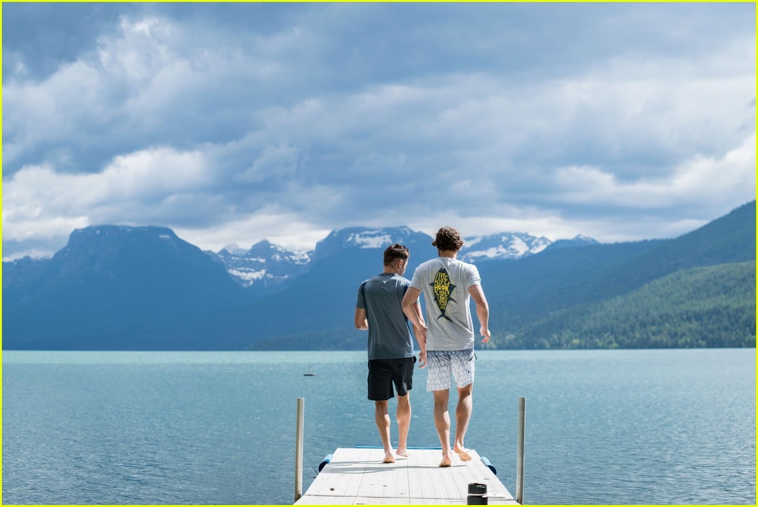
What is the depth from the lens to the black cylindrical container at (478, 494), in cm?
795.3
